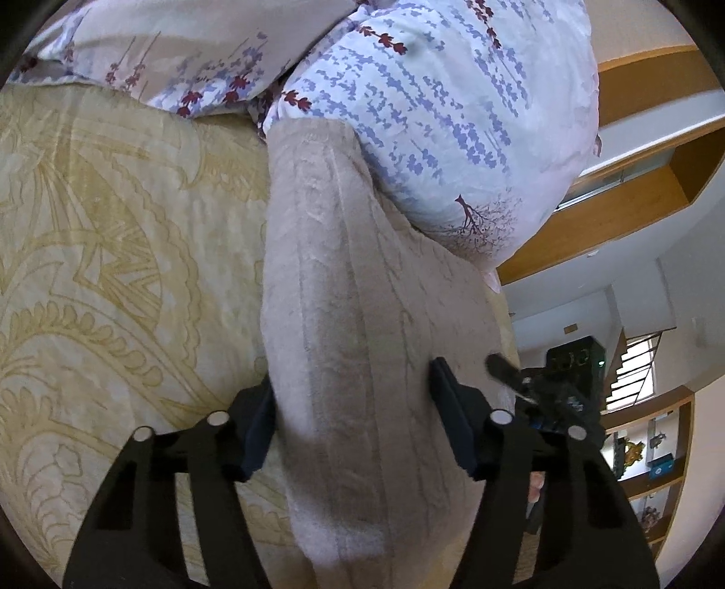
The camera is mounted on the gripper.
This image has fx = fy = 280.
The surface at (573, 258) vs the surface at (292, 117): how much deeper into the scene is the first (m)?
1.107 metres.

In this picture, how far from the camera is the surface at (173, 344) (m)?
I'd estimate 0.083 metres.

Please report the distance between the lens and the surface at (538, 159). I need it in m.
Its depth is about 0.200 metres.

